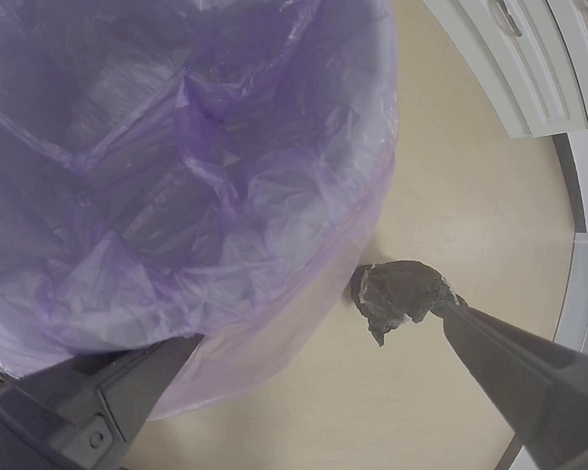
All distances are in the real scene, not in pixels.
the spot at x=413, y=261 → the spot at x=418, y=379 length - 38.6cm
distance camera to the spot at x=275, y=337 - 33.9cm
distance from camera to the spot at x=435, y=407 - 57.6cm
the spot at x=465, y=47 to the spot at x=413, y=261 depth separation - 15.8cm
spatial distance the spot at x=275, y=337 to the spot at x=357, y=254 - 16.4cm
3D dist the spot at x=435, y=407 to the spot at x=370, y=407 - 27.9cm
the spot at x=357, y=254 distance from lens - 38.1cm
